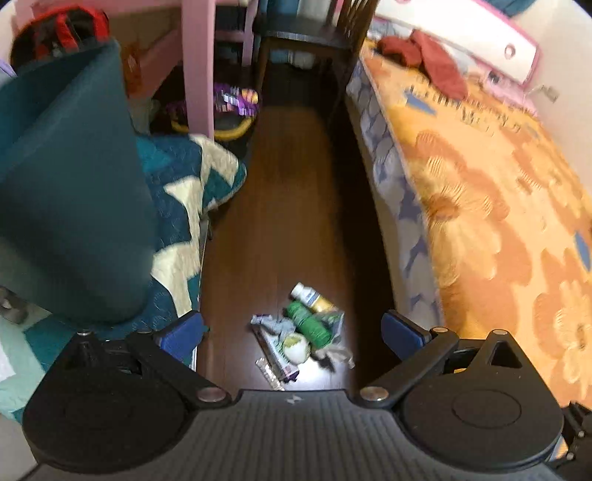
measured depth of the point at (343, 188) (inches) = 40
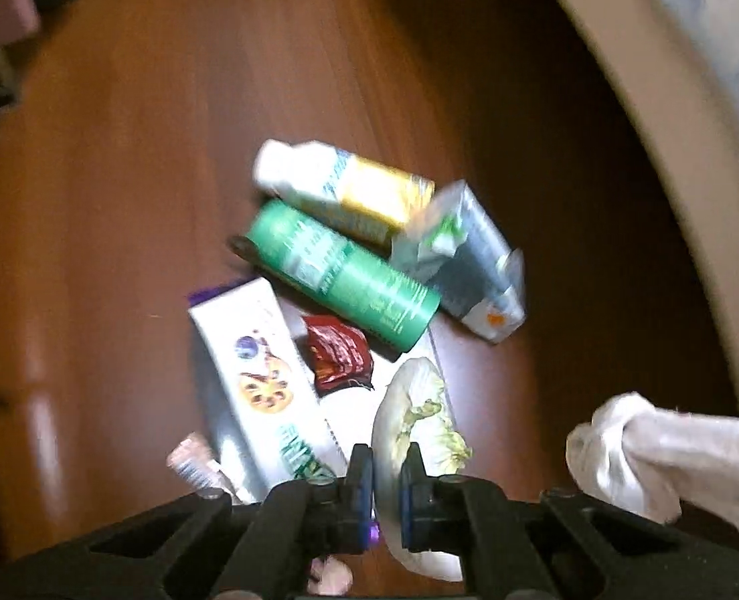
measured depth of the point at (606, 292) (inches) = 17
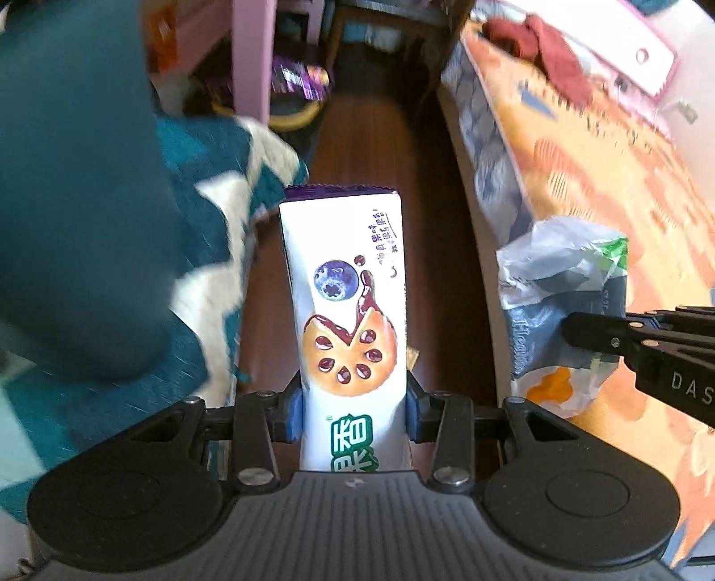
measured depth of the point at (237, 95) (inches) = 18
